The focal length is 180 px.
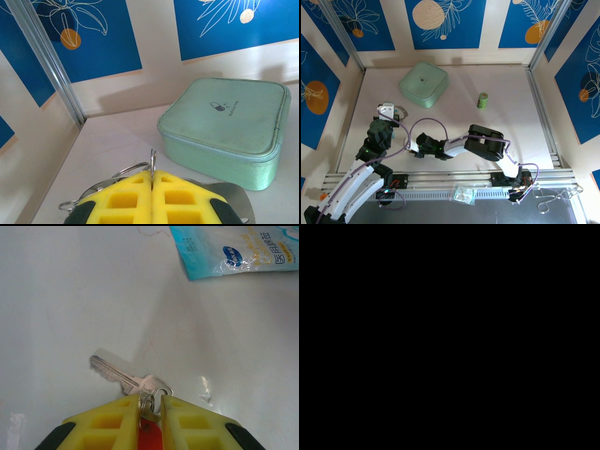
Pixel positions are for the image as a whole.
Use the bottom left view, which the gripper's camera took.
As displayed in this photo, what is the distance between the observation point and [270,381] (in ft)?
0.408

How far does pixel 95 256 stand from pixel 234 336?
128 mm

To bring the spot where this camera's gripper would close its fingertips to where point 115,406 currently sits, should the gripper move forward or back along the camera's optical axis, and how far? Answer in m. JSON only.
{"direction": "back", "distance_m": 0.017}

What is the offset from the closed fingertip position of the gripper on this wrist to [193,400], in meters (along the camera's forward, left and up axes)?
(0.014, -0.025, -0.004)

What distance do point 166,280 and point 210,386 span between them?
0.295ft

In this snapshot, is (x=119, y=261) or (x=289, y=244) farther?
(x=289, y=244)

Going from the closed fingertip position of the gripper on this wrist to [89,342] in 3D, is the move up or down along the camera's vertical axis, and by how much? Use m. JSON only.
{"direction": "up", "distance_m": 0.031}

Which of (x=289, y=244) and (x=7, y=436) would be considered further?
(x=289, y=244)

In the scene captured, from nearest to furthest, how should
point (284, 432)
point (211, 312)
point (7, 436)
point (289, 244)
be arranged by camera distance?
point (7, 436)
point (284, 432)
point (211, 312)
point (289, 244)

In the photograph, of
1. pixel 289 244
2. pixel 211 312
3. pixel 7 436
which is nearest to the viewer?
pixel 7 436

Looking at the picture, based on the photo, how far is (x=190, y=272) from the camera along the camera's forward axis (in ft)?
0.523

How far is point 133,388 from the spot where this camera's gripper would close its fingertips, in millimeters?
16

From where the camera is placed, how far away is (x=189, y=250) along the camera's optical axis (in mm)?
172

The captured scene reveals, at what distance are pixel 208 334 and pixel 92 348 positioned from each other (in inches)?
3.21

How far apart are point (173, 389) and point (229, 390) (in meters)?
0.037

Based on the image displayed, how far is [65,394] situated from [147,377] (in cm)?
4.5

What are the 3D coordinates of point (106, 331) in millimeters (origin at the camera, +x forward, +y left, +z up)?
(120, 27, 4)

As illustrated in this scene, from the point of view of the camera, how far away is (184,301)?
14.5cm

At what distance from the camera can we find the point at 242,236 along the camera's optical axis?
0.183 metres

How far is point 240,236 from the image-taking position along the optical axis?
0.183 m

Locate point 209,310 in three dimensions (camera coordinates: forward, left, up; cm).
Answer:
(14.6, -4.8, 2.2)

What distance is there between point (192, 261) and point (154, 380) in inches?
4.59

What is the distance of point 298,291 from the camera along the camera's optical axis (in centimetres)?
18.0

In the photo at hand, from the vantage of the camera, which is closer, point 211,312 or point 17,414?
point 17,414

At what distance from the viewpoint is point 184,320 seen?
136 millimetres

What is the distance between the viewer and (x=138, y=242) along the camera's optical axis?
0.559 ft

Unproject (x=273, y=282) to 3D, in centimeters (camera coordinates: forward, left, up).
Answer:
(17.9, -12.3, 5.5)
